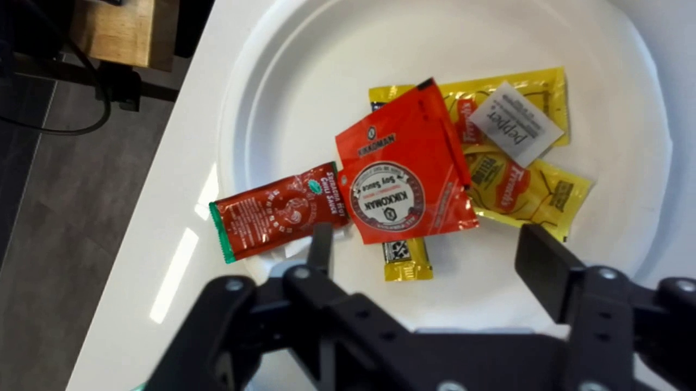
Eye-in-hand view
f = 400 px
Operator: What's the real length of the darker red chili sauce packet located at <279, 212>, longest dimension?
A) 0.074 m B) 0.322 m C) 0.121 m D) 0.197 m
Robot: A
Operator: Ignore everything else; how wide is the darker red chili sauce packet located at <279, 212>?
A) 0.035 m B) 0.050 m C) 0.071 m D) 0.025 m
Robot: A
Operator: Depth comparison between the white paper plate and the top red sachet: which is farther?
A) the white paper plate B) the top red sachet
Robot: A
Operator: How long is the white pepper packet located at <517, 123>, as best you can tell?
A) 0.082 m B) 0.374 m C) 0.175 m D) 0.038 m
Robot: D
